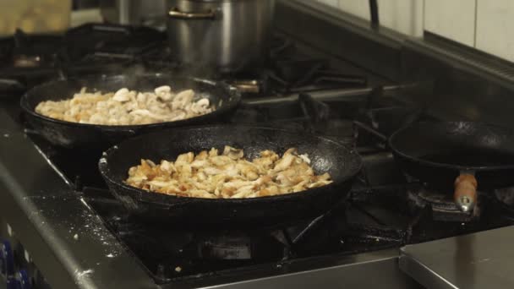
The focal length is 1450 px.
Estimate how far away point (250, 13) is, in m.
2.602
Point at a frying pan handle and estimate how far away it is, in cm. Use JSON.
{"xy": [466, 191], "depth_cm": 181.1}
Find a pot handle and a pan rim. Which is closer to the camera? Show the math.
Pot handle: pixel (192, 14), depth ≈ 253.8 cm
Pan rim: pixel (230, 200), depth ≈ 177.2 cm
Compare the depths: 177.2 < 253.8
Closer to the camera: pan rim
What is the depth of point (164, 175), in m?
1.967
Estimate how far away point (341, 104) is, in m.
2.487
